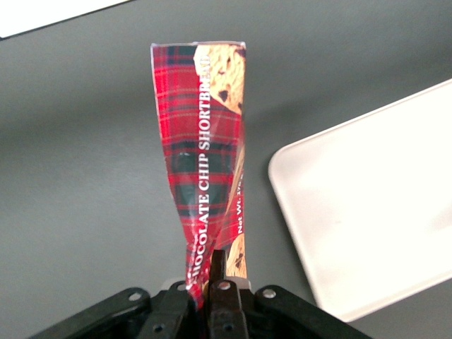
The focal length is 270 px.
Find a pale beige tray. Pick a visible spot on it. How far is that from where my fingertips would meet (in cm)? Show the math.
Where the fingertips would meet: pixel (207, 260), depth ≈ 16.3 cm
Pale beige tray: pixel (363, 187), depth ≈ 37.5 cm
Ahead = object depth - fingertip depth = 37.5 - 16.3 = 21.2 cm
Right of the fingertips ≈ 19.8 cm
Down from the fingertips ≈ -3.3 cm
Straight-line distance = √(ahead² + right² + down²) = √(21.2² + 19.8² + (-3.3)²) = 29.2 cm
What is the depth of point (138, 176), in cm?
35.5
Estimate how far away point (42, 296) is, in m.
0.355
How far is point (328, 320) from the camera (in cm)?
9.2
